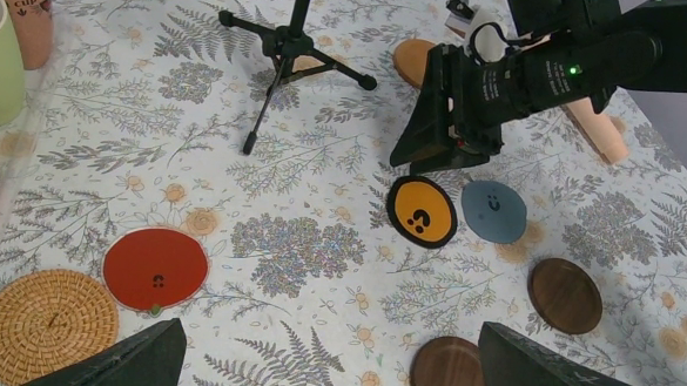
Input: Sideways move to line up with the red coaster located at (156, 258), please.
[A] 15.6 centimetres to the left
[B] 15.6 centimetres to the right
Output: A
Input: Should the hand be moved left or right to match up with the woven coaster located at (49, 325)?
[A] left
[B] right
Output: A
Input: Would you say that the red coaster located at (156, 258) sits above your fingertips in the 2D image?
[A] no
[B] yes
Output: B
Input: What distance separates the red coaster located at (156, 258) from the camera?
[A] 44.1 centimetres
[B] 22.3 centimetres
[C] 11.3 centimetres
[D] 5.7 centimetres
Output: A
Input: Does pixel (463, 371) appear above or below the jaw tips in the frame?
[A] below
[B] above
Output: A
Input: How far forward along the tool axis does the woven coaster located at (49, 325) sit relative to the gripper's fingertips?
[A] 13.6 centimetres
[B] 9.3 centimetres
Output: A
